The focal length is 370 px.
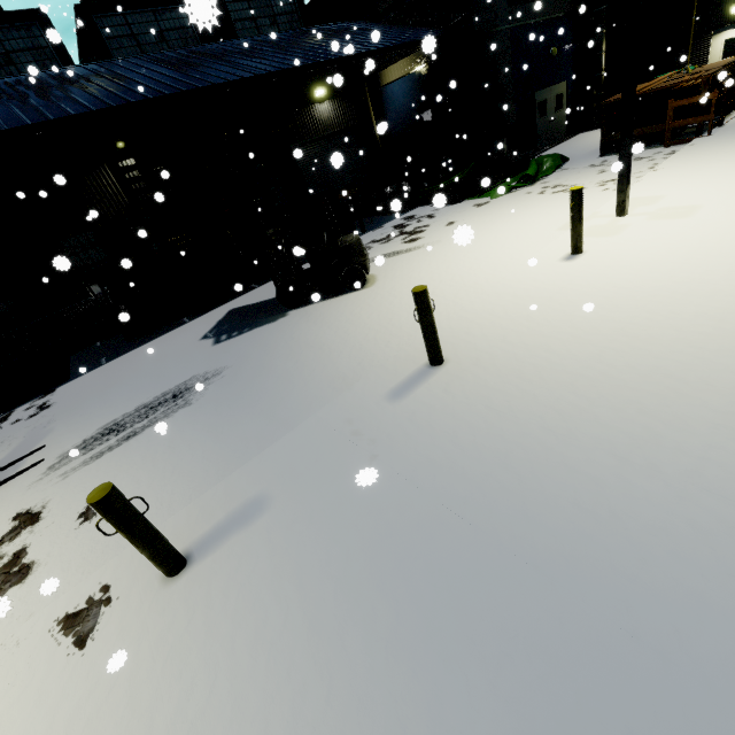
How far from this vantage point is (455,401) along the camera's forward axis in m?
4.47

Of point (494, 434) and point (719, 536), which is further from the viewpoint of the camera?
point (494, 434)

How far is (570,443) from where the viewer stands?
3.47 m

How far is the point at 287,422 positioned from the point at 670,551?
4.36m

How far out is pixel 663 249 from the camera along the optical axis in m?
6.11

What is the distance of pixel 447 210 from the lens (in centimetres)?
1388

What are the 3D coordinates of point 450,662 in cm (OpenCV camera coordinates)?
(54, 190, 237)

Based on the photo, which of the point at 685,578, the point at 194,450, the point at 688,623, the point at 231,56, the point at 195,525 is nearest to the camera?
the point at 688,623

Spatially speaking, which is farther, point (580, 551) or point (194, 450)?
point (194, 450)

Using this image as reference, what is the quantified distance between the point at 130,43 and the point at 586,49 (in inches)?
835

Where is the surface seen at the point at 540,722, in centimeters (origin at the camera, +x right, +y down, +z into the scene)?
(95, 196, 203)

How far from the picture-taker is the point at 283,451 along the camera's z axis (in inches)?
181

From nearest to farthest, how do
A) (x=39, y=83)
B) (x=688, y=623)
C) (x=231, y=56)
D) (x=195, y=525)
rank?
(x=688, y=623), (x=195, y=525), (x=39, y=83), (x=231, y=56)

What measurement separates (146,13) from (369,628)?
24.0 metres

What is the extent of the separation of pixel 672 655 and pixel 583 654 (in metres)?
0.46

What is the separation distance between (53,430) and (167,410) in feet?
9.82

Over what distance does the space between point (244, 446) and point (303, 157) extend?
18224 mm

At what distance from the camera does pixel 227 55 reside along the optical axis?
1331 centimetres

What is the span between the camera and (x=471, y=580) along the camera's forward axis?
2.73 metres

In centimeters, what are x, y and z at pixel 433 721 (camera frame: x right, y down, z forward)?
(39, 208, 216)

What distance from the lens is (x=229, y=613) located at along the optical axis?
3070 millimetres

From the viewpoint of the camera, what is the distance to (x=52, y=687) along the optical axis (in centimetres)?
299
